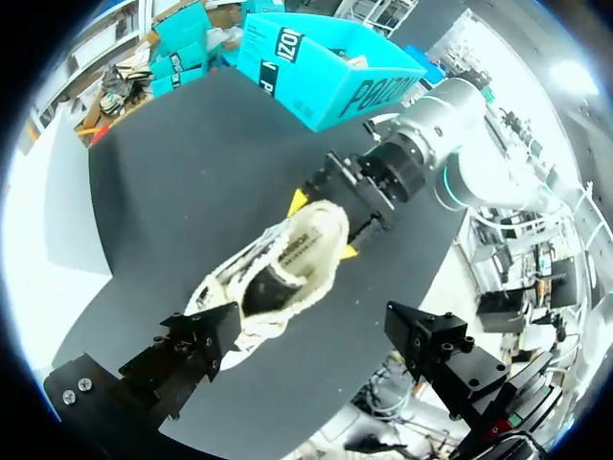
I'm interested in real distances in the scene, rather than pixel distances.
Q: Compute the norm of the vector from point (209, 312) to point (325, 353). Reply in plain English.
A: It's about 9.0 inches.
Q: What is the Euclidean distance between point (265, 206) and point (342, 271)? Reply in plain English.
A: Roughly 5.8 inches in a straight line.
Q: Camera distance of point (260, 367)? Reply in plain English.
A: I'd estimate 8.7 inches.
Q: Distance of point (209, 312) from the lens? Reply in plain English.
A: Roughly 3.2 inches.
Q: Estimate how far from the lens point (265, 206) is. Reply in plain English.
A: Roughly 11.1 inches from the viewpoint.
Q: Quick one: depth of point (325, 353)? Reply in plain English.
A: It's about 10.1 inches away.
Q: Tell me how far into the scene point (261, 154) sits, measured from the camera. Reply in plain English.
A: Close to 11.8 inches.
